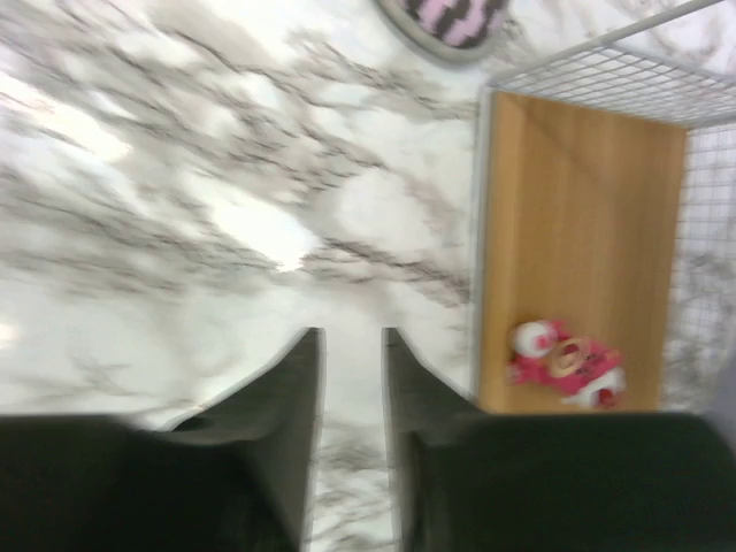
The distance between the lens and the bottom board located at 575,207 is 30.1cm.
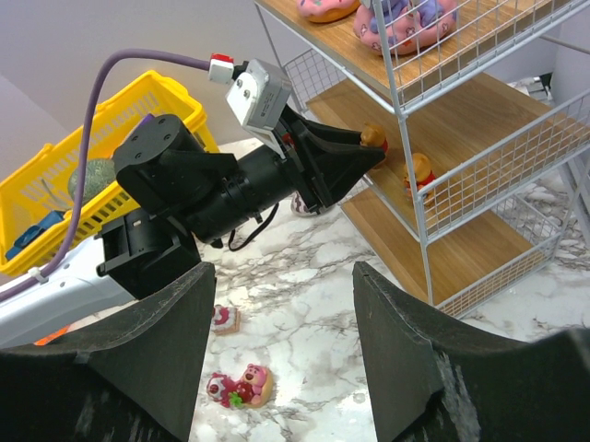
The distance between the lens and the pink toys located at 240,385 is 53.3cm.
